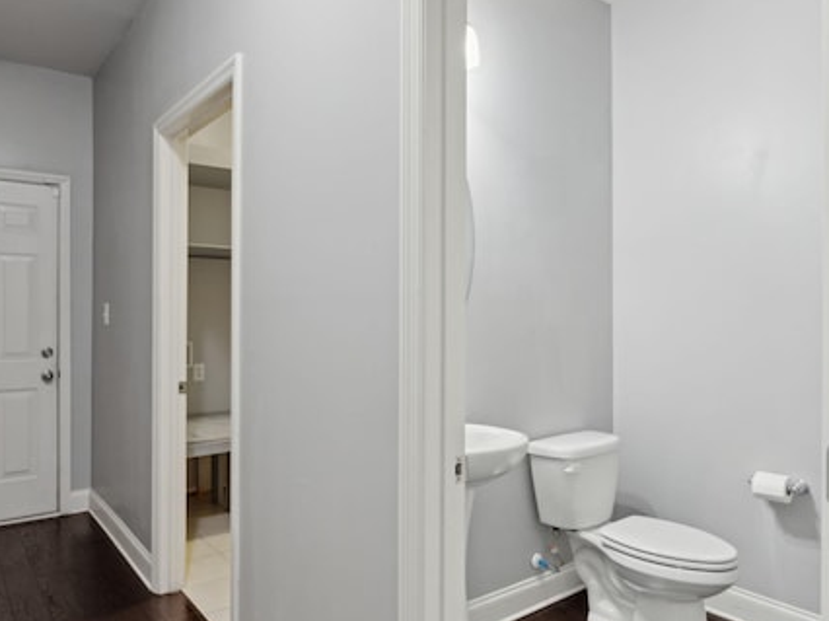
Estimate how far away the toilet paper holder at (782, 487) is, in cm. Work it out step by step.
Edges: (749, 483), (808, 492)
Physical span ≈ 22.5 cm
Apparent span = √((808 - 749)² + (492 - 483)²) = 60 px
Focal length ≈ 620 px
Depth = focal length · physical span / apparent span = 620 · 22.5 / 60 = 232.5 cm
